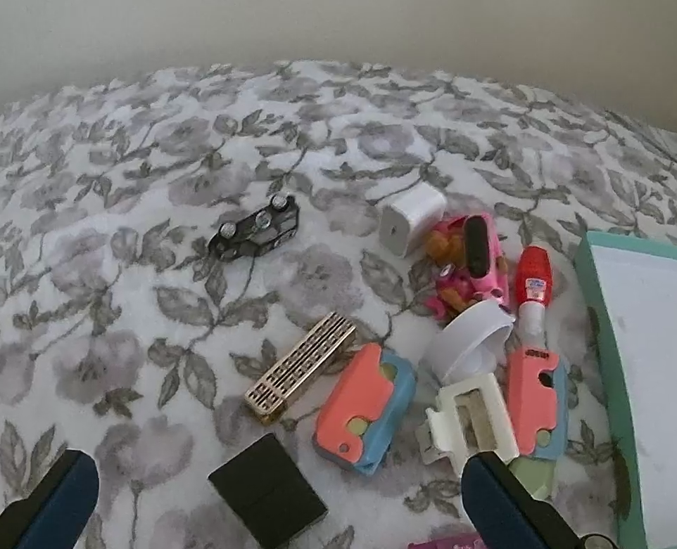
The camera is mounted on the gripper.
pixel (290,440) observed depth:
233 mm.
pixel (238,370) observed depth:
262 mm.
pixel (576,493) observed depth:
208 mm.
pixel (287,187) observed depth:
371 mm.
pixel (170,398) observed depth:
249 mm.
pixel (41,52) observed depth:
570 mm.
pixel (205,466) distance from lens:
222 mm.
